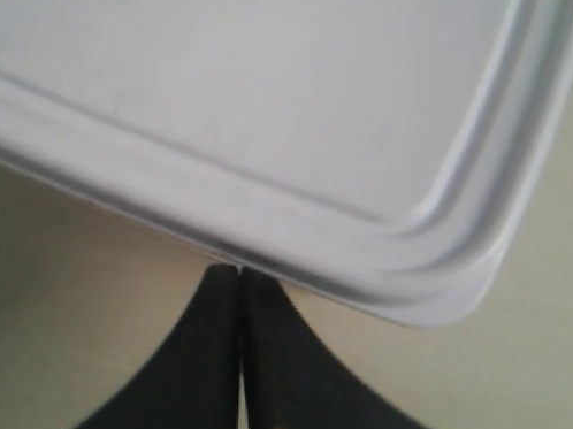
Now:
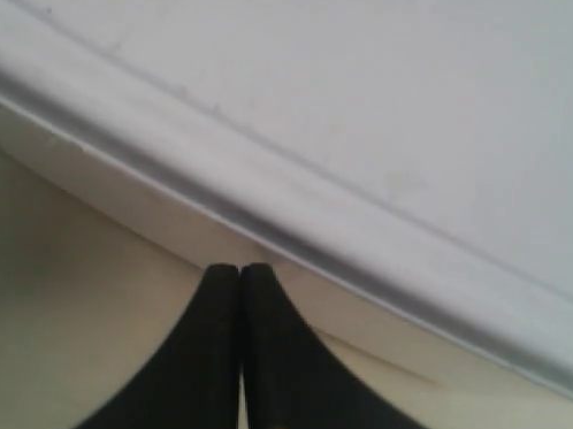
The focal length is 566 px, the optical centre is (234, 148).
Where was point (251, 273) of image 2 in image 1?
on the gripper
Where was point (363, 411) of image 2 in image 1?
on the gripper
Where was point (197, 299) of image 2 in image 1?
on the gripper
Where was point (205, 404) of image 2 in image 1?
on the gripper
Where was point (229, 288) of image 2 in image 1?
on the gripper
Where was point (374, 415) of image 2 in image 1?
on the gripper
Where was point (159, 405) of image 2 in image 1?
on the gripper
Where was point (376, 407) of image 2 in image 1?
on the gripper
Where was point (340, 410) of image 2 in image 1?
on the gripper
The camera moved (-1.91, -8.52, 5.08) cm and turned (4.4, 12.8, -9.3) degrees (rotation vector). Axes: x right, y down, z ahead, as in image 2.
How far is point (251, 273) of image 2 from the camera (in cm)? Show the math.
Same point in image 1: it moves with the camera, so can't triangulate
Depth ≈ 11.0 cm
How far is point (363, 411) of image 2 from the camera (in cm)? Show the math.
Same point in image 1: it moves with the camera, so can't triangulate
Depth ≈ 6.8 cm
